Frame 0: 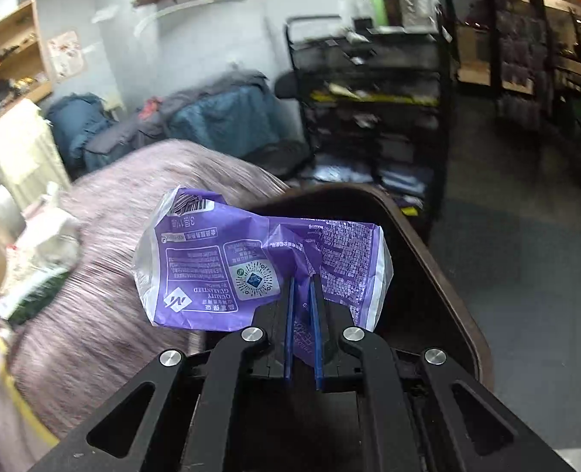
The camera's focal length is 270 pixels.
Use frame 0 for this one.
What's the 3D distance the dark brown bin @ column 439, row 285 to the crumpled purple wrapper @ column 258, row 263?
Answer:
0.145 m
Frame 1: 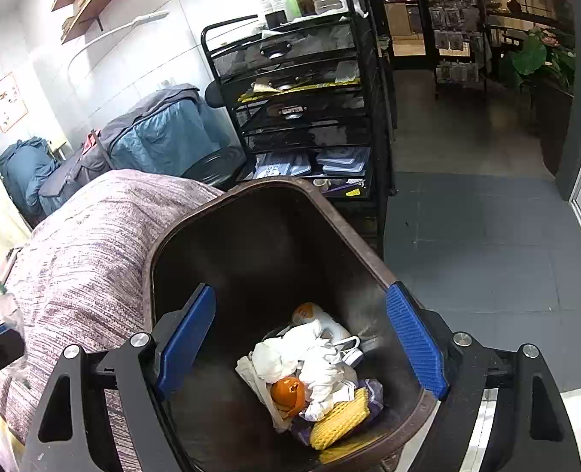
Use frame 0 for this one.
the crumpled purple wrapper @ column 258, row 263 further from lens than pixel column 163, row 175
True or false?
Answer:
false
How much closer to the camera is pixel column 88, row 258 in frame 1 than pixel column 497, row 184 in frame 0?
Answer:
0.986 m
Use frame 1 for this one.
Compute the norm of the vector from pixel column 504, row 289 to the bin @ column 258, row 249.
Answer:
0.880 m
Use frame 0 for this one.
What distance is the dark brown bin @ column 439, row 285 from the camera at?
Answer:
0.182 m
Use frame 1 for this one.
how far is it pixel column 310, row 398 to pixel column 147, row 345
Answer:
0.315 m
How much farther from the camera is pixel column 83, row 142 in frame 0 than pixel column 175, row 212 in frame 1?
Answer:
1.260 m
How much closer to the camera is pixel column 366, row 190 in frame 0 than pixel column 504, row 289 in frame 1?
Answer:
0.407 m
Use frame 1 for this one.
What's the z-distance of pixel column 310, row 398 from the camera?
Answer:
0.314 m
